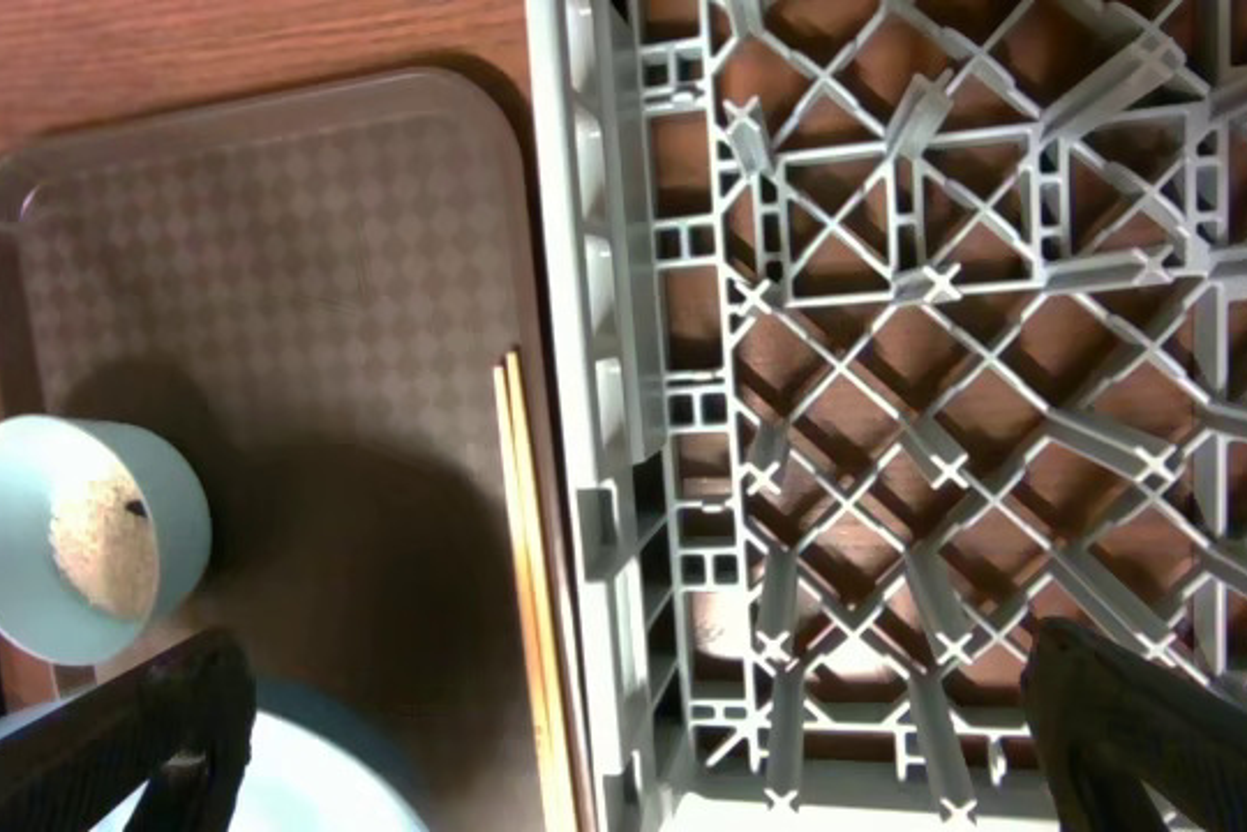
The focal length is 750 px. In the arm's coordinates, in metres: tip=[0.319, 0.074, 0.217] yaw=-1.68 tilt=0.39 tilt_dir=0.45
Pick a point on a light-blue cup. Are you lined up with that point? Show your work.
Light-blue cup: at (33, 451)
Going straight down, the gripper lands at: (756, 453)
Offset right in the image ≈ -0.352 m
Offset up in the image ≈ -0.013 m
Image right, in the arm's axes = (cos(yaw), sin(yaw)) = (cos(-1.68), sin(-1.68)) = (-0.109, -0.994)
Image up, in the arm's axes = (-sin(yaw), cos(yaw)) = (0.994, -0.109)
Move = offset right · image right + offset up · image up = -0.352 · (-0.109, -0.994) + (-0.013) · (0.994, -0.109) = (0.025, 0.351) m
Goal = tip + move = (0.319, 0.074) + (0.025, 0.351) = (0.344, 0.425) m
Length of the move = √(0.025² + 0.351²) = 0.352 m
Lined up (within 0.02 m)? 0.352 ≥ 0.02, so no
